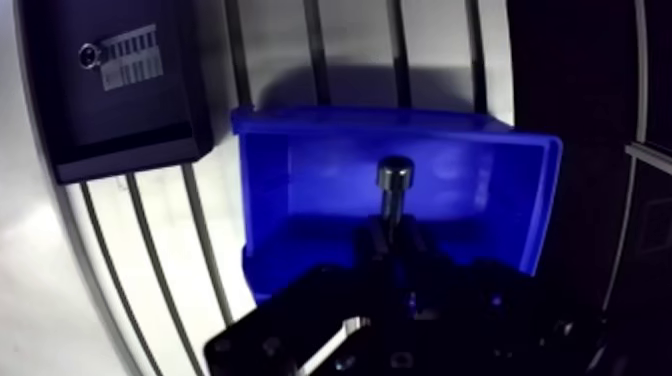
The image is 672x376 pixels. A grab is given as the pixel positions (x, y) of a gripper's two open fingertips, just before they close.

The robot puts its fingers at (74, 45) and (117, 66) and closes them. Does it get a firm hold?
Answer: Yes

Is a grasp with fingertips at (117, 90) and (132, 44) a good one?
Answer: No

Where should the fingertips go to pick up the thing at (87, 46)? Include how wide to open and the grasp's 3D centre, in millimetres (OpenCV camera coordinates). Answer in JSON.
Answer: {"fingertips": [[94, 83], [95, 27]], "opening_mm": 40, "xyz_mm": [-157, -95, 220]}

